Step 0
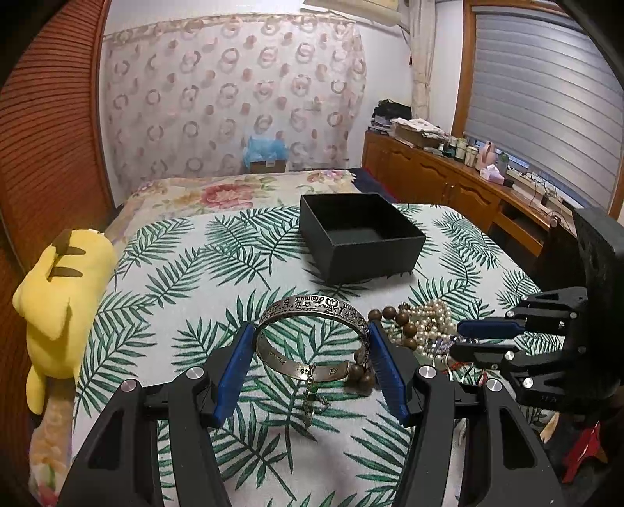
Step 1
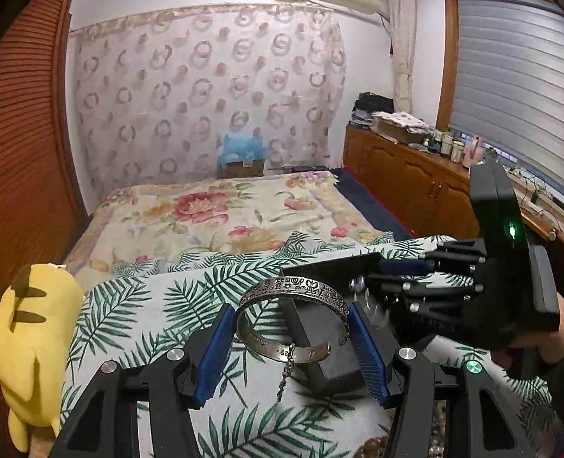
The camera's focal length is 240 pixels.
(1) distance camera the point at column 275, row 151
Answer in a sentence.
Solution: It's 204.6 cm away.
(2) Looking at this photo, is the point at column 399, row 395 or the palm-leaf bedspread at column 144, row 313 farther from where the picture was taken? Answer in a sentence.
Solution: The palm-leaf bedspread at column 144, row 313 is the more distant one.
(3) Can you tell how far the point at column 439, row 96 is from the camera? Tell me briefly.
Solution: Depth: 142.2 cm.
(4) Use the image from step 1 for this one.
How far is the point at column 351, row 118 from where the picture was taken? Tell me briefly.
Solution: Roughly 208.0 cm from the viewpoint.
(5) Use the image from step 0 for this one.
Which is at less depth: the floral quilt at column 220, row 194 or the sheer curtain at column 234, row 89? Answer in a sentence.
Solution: The floral quilt is closer to the camera.
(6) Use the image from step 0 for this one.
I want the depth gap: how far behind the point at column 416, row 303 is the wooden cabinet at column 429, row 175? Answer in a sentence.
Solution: The wooden cabinet at column 429, row 175 sits 123.8 cm further back.
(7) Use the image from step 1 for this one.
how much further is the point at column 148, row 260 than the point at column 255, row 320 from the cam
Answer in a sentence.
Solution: That's about 47.7 cm.
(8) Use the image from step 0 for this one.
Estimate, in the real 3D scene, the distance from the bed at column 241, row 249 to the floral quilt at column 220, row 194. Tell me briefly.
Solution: Around 95.1 cm, point to point.
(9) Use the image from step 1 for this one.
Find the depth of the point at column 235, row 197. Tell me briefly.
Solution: Roughly 116.0 cm from the viewpoint.
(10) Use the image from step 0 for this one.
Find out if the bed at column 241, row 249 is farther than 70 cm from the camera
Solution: no
